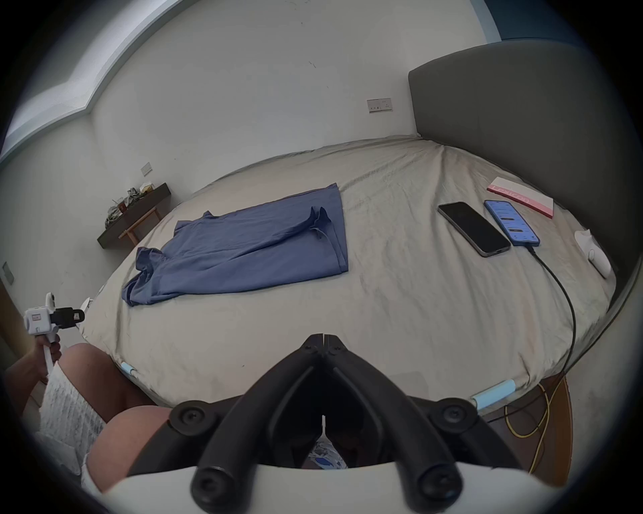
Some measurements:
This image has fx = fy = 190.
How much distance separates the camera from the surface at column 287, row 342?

Approx. 21.3 cm

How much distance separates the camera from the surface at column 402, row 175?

Approx. 51.6 cm

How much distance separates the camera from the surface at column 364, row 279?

Approx. 25.9 cm

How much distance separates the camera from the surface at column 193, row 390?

Approx. 16.7 cm

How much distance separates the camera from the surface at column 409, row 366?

Approx. 15.7 cm

